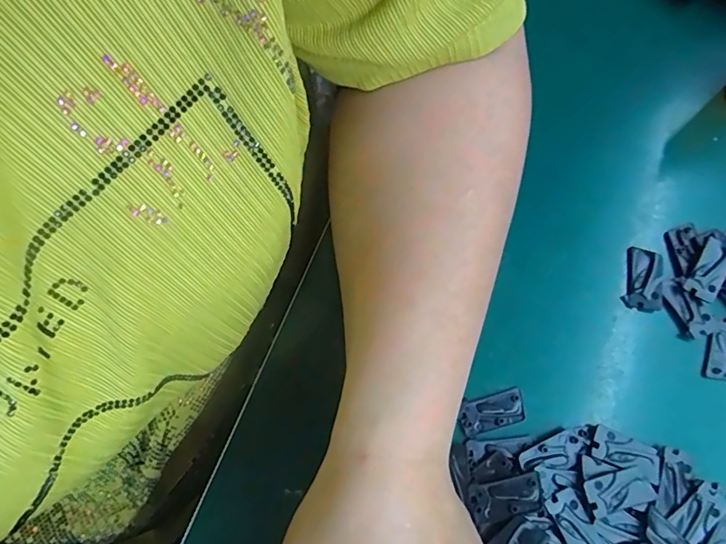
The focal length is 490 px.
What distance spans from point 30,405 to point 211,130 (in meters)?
0.102

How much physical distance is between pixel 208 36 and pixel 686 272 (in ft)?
0.861

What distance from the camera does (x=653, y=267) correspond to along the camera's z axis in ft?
0.873

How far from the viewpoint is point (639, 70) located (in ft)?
1.157

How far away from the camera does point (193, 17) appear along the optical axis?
138 millimetres

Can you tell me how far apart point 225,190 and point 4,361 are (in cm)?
8.2

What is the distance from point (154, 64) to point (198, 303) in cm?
8.2

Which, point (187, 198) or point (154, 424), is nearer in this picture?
point (187, 198)

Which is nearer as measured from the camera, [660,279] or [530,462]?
[530,462]

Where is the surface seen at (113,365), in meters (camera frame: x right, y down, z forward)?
(-0.089, 0.033, 0.175)

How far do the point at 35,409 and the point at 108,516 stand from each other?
0.181 metres

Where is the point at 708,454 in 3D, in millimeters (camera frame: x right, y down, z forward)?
(171, 90, 241)

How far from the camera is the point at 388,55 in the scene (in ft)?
0.626

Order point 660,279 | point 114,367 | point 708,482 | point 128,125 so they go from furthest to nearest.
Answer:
point 660,279, point 708,482, point 114,367, point 128,125

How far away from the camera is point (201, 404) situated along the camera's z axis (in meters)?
0.292

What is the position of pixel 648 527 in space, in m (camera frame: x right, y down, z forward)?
(0.132, 0.118, 0.226)

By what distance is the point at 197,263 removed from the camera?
0.565ft

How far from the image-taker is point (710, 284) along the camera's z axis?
26.1 cm

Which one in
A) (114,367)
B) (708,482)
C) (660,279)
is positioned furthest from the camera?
(660,279)

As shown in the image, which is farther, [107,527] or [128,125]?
[107,527]

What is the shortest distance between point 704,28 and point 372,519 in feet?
1.132

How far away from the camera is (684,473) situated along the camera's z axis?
23.8cm

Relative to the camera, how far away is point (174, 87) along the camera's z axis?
0.480 feet
